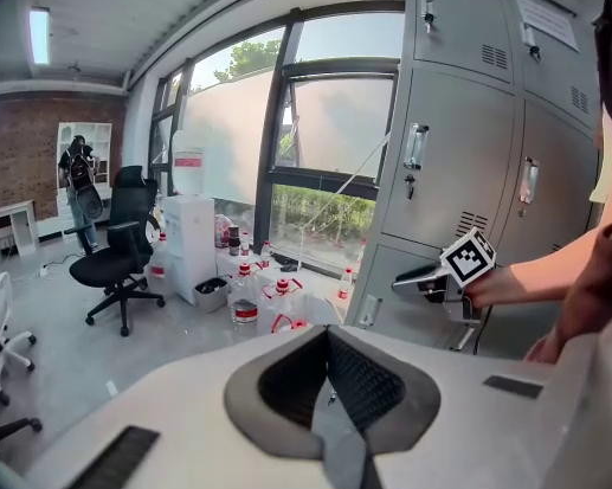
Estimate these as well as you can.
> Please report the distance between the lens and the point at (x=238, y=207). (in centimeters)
About 166.9cm.
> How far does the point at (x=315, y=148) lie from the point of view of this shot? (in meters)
About 1.244m.
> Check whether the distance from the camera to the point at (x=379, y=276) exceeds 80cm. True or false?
False.
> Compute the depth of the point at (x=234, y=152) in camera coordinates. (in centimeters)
About 153.2cm.
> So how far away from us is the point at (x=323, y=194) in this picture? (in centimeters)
About 127.0cm.
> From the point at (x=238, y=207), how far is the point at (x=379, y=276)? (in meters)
About 1.550m.
